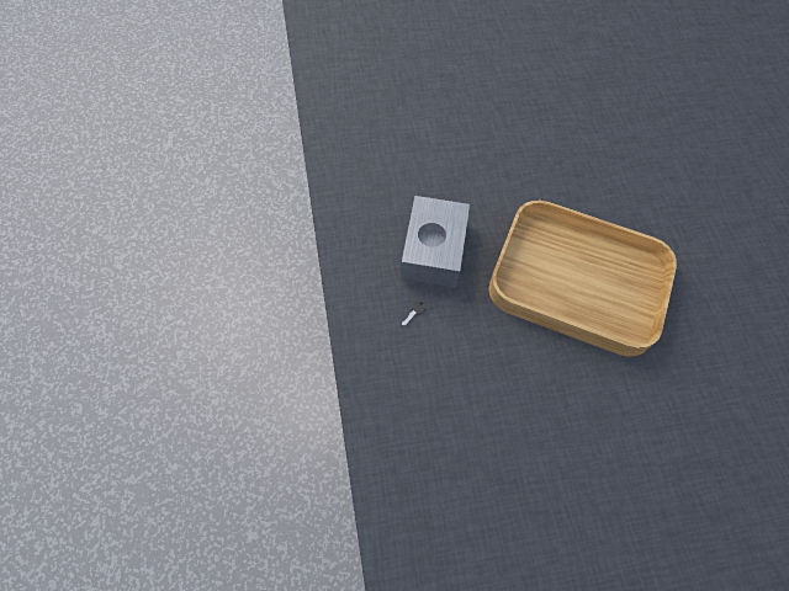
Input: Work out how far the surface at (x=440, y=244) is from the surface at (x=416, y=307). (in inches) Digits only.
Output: 3.7
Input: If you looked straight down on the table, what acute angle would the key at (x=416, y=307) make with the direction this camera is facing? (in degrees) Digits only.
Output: 37
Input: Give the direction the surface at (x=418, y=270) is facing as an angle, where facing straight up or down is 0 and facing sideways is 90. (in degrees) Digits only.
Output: 88
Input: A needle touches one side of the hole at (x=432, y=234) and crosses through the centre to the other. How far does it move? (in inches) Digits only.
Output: 1.5
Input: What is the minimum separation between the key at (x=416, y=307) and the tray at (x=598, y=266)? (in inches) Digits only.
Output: 3.5
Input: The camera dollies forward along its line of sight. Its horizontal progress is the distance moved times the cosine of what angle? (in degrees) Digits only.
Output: 63
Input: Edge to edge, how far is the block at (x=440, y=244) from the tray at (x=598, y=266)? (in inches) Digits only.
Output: 1.7
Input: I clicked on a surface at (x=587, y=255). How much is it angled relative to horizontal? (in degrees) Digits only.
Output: 0
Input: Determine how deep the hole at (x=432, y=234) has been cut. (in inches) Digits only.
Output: 0.8
